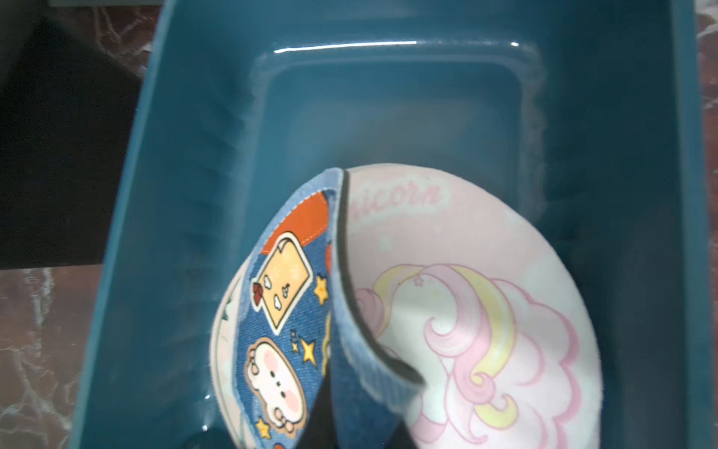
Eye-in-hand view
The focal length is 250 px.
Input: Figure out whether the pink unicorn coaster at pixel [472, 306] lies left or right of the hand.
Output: Right, that's it.
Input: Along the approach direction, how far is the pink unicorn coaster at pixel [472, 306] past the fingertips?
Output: Still 3.7 centimeters.
